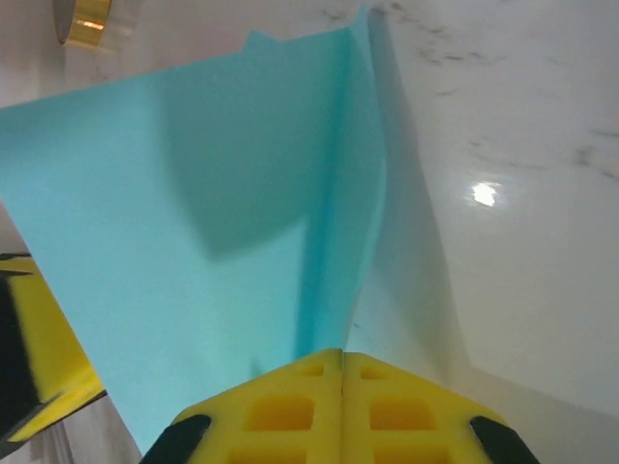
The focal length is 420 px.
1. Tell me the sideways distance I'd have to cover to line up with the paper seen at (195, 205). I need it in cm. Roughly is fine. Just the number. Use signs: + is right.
-4
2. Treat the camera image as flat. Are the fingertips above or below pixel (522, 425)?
above
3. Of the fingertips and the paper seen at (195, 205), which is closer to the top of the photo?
the paper seen at (195, 205)
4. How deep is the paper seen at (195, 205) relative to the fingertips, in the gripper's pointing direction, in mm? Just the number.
24
